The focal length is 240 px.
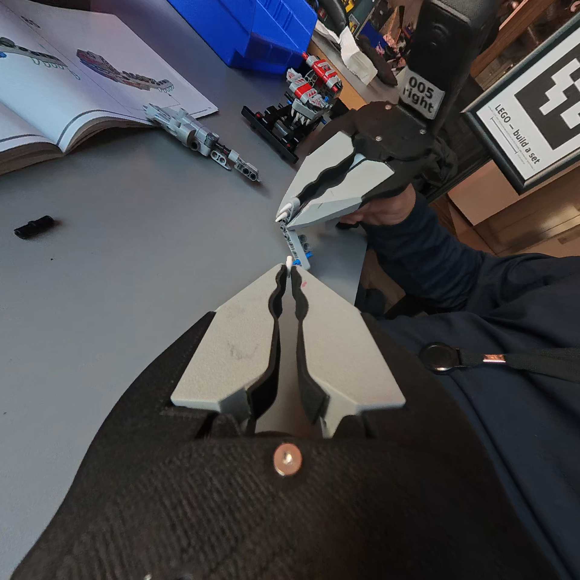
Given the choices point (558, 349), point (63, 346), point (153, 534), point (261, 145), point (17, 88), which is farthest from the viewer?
point (261, 145)

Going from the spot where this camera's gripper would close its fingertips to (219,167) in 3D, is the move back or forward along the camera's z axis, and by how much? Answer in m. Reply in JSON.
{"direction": "forward", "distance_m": 0.083}

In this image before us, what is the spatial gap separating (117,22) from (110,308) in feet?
1.038

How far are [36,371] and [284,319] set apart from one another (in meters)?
0.138

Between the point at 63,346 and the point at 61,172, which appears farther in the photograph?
the point at 61,172

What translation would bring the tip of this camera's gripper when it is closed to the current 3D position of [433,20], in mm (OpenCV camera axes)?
(91, -156, 2)

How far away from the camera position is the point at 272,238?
0.233 metres

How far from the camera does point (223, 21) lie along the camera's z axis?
324 millimetres

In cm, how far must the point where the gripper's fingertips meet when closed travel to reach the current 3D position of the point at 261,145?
22.8

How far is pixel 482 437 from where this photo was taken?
0.194 m

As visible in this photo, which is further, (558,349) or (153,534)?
(558,349)

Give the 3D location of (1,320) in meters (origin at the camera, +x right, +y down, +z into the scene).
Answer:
(-0.122, 0.013, 0.103)

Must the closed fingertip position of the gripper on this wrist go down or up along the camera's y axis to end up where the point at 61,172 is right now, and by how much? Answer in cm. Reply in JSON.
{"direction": "up", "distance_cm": 5.6}

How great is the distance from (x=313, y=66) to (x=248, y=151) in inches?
5.18

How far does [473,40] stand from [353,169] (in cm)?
9.6

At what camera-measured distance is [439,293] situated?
381 millimetres

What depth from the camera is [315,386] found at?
69mm

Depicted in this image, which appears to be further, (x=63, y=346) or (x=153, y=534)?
(x=63, y=346)

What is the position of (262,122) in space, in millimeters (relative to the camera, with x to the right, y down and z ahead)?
(-33, -208, 301)

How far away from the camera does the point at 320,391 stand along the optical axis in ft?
0.223

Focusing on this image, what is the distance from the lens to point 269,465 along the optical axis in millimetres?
49

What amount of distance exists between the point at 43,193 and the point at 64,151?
34 mm

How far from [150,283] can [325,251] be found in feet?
0.606

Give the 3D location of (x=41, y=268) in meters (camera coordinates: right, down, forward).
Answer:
(-0.121, -0.011, 0.119)

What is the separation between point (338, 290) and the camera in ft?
0.842

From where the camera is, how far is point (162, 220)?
6.74 inches

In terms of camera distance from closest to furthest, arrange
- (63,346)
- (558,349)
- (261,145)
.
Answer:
1. (63,346)
2. (558,349)
3. (261,145)
